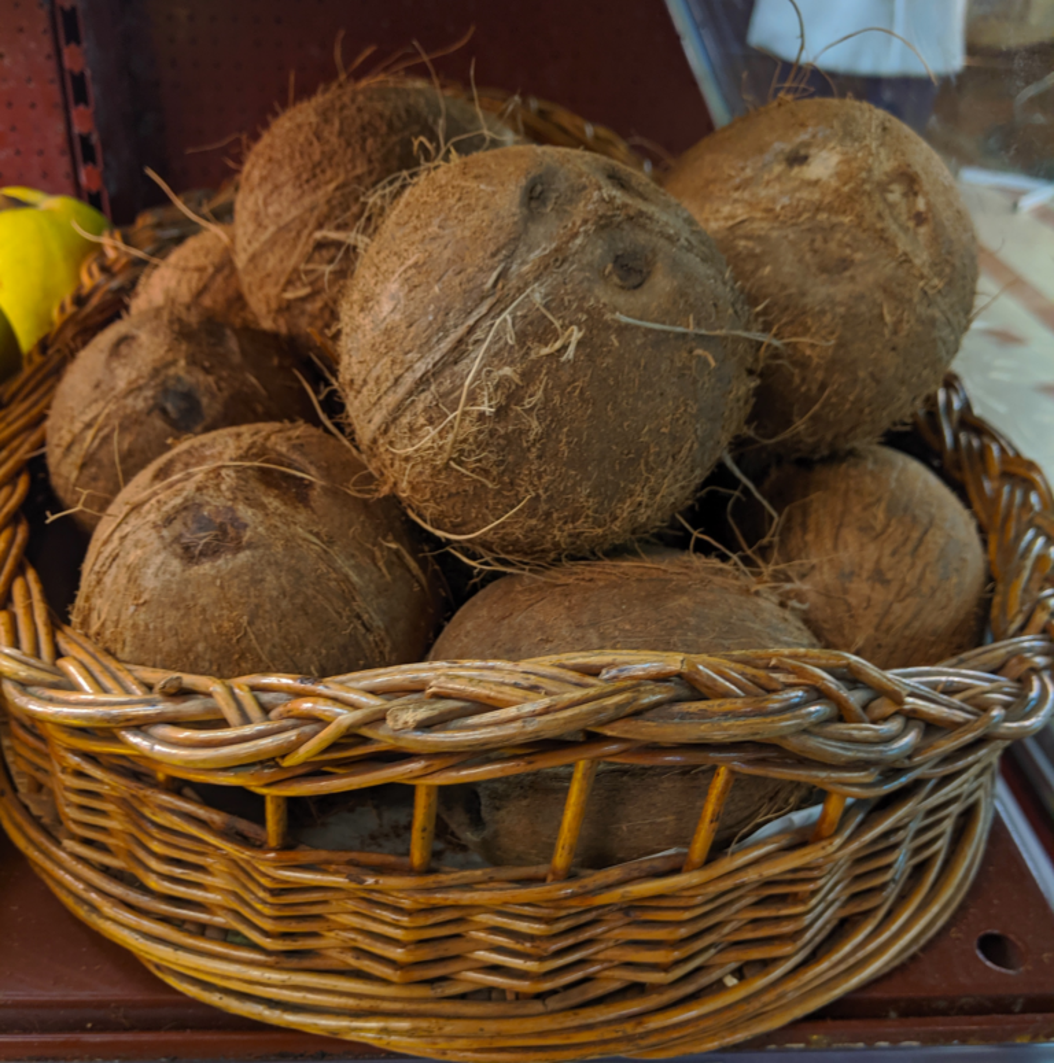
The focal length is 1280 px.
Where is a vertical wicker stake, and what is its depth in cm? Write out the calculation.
Location: (572, 819)
Edge pixels: (556, 881), (588, 760)
Apparent span = √((588 - 556)² + (881 - 760)²) = 125 px
True span ≈ 3.3 cm
Depth = focal length × true span / apparent span = 1280 × 3.3 / 125 = 33.8 cm
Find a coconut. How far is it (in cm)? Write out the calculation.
Location: (542, 351)
Edge pixels: (398, 203), (686, 499)
Apparent span = √((686 - 398)² + (499 - 203)²) = 413 px
True span ≈ 12.1 cm
Depth = focal length × true span / apparent span = 1280 × 12.1 / 413 = 37.5 cm
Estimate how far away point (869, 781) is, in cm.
35.1
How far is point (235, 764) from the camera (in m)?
0.330
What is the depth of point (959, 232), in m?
0.449
